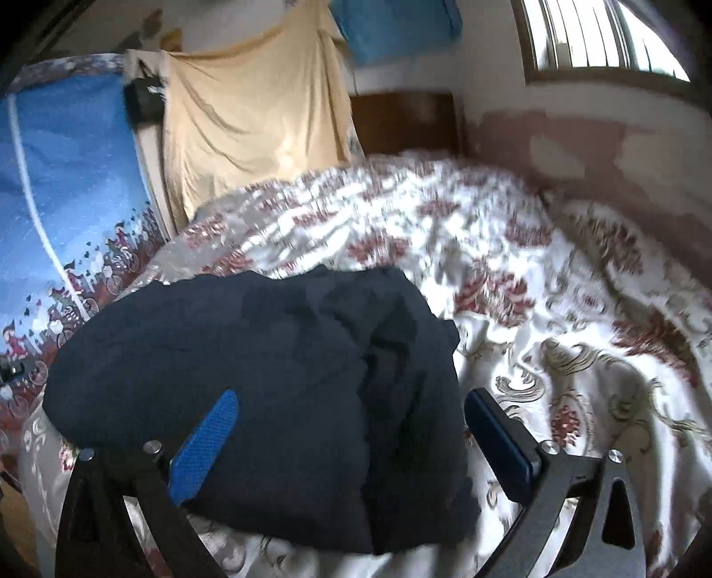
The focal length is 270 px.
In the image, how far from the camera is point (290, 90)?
123.8 centimetres

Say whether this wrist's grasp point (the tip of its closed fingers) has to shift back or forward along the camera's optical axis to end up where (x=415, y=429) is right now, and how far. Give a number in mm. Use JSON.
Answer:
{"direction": "forward", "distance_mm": 31}

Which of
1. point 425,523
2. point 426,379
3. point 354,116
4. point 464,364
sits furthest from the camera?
point 354,116

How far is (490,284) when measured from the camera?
41.2 centimetres

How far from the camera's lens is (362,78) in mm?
1357

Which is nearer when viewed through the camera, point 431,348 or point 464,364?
point 431,348

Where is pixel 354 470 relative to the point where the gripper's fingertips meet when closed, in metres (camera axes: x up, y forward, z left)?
(-0.062, 0.015, -0.001)

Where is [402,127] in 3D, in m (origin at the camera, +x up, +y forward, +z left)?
(1.194, 1.505, -0.337)

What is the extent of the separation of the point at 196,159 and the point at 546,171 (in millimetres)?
1744

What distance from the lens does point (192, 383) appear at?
0.17 m

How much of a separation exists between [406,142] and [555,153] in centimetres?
108.5

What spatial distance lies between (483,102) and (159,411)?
1822 millimetres

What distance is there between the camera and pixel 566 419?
0.17 m

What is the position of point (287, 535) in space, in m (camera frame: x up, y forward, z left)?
(-0.142, 0.124, 0.041)

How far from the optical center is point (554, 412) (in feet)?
0.61

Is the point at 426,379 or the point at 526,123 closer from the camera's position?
the point at 426,379

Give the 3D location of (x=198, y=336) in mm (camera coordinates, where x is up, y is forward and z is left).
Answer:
(-26, 215, 137)

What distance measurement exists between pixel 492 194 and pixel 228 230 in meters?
0.85

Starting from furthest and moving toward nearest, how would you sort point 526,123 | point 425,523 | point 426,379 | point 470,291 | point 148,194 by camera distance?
1. point 148,194
2. point 526,123
3. point 470,291
4. point 426,379
5. point 425,523

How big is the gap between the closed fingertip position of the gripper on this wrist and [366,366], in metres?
0.08

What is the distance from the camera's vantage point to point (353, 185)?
1072 mm

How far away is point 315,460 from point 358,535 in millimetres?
57

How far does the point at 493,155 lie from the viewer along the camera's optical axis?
1213 mm

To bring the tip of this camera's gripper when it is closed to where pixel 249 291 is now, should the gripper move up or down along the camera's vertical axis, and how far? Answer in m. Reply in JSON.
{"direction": "up", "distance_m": 0.055}

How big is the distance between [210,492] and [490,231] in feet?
2.32

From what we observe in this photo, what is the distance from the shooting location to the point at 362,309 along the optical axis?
25.9 centimetres

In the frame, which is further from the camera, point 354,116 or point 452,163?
point 354,116
